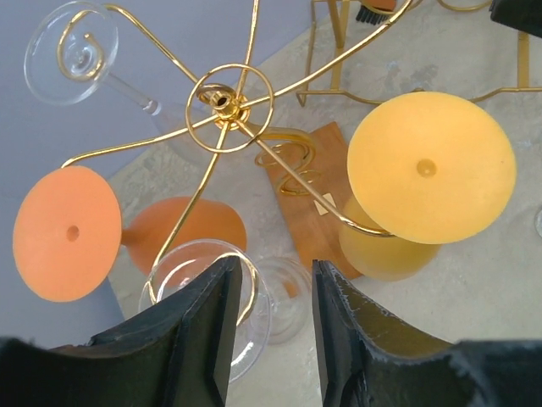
**For the orange plastic goblet at 66,231, what's the left/right correction for the gripper?
A) left 12.3 cm
B) right 12.3 cm**
A

**How far past the fingertips, in the pointing direction, is the orange plastic goblet at 66,231?
A) 8.2 cm
B) 2.7 cm
C) 14.2 cm
D) 4.7 cm**
D

**How far is it from the fingertips to the yellow plastic goblet at 429,165?
A) 26.6 cm
B) 5.0 cm
C) 15.2 cm
D) 8.7 cm**
D

